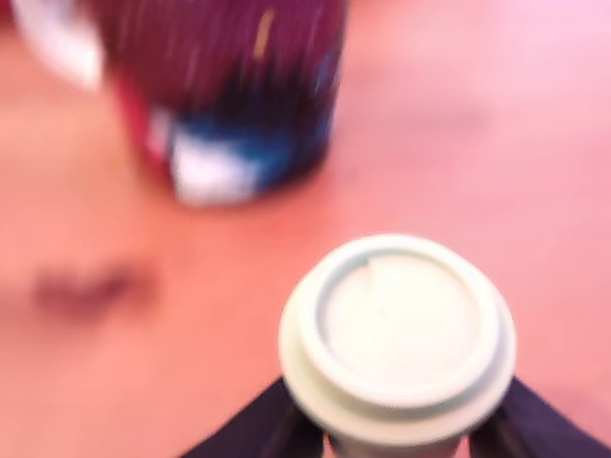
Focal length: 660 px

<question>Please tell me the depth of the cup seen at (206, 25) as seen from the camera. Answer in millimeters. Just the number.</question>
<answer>166</answer>
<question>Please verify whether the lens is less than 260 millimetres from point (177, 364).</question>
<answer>Yes</answer>
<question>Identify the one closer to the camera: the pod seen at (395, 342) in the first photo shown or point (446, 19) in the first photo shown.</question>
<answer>pod seen at (395, 342) in the first photo shown</answer>
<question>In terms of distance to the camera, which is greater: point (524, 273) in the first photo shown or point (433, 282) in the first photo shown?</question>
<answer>point (524, 273) in the first photo shown</answer>
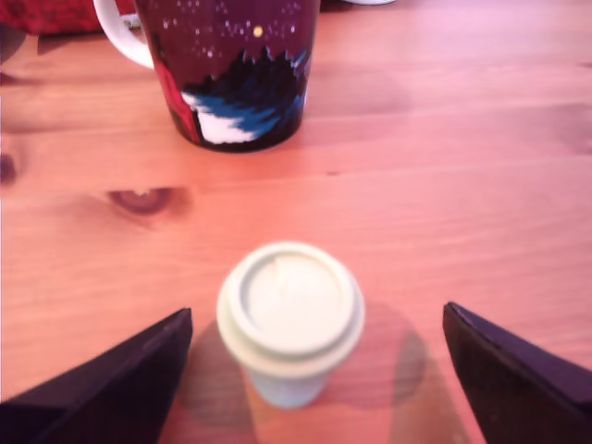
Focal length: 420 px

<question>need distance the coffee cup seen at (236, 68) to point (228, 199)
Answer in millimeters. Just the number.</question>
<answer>54</answer>
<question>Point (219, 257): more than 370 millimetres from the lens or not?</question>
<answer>No</answer>
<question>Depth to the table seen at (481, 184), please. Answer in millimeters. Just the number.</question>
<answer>196</answer>
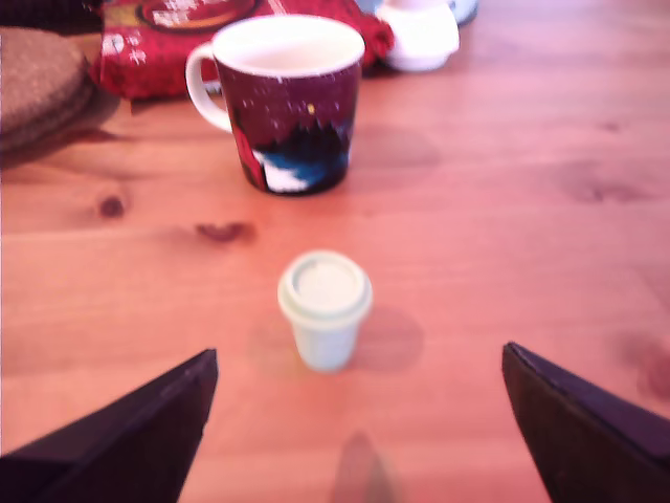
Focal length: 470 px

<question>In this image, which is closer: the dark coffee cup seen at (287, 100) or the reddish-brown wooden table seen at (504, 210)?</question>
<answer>dark coffee cup</answer>
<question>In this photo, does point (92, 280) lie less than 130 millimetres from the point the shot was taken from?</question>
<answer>No</answer>
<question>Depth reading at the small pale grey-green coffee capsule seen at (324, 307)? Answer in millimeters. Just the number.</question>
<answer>175</answer>
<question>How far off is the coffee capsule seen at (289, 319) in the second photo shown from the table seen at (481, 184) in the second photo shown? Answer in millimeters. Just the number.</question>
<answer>138</answer>
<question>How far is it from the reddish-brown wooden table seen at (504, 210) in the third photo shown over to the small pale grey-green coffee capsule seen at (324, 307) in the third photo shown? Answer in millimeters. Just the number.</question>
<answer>160</answer>
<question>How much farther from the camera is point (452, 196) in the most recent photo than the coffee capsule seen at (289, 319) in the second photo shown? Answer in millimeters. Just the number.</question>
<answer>198</answer>
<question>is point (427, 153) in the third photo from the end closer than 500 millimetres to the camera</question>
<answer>Yes</answer>
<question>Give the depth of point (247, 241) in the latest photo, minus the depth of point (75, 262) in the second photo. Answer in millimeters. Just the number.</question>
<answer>105</answer>
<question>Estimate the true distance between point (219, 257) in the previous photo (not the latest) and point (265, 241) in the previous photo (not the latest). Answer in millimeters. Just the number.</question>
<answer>19</answer>
